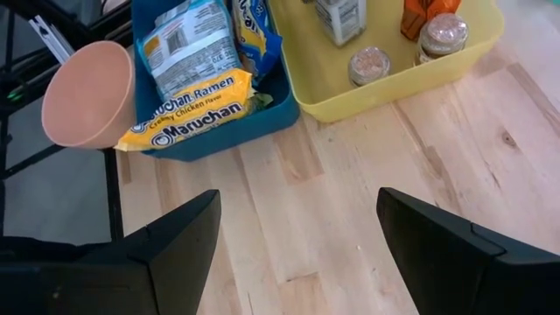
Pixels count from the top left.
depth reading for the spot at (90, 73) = 15.8 inches
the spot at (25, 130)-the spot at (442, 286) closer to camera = the spot at (442, 286)
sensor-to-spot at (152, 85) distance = 14.4 inches
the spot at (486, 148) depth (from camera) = 10.6 inches
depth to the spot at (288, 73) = 10.8 inches
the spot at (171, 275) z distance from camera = 2.7 inches
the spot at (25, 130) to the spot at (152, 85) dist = 88.4 inches
